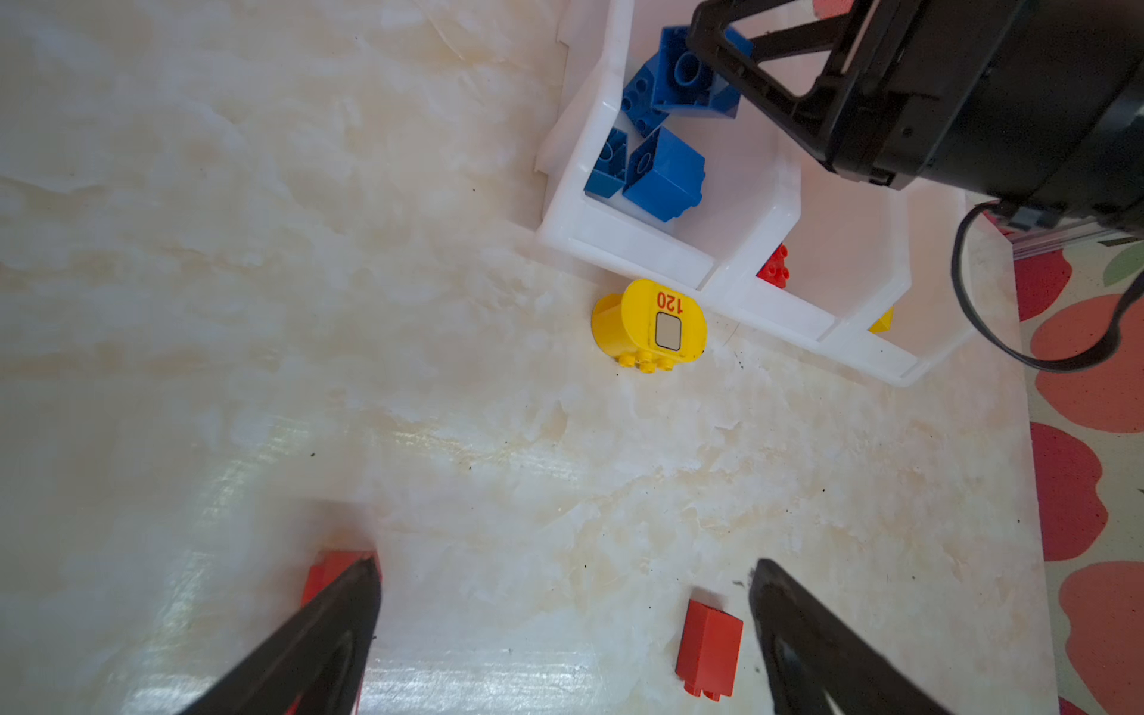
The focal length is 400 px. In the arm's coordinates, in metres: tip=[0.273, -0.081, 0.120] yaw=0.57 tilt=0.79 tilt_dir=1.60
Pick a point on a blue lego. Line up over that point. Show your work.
Blue lego: pixel (665, 165)
Spot straight below the gripper: (453, 506)
Gap right in the picture ~ 0.110 m
Gap up in the picture ~ 0.180 m
Picture right, in the arm's axes = (cos(yaw), sin(yaw)) = (cos(0.57), sin(0.57)) = (0.842, 0.540)
Picture up, in the arm's axes = (-sin(yaw), cos(yaw)) = (-0.540, 0.842)
Move = gap right * picture right + gap up * picture up = 0.110 * (0.842, 0.540) + 0.180 * (-0.540, 0.842) = (-0.005, 0.211) m
Target = tip + move = (0.273, -0.081) + (-0.005, 0.211) = (0.268, 0.130) m
Distance to move = sqrt((-0.005)**2 + 0.211**2) = 0.211 m
Already lined up (within 0.02 m)? 0.211 >= 0.02, so no
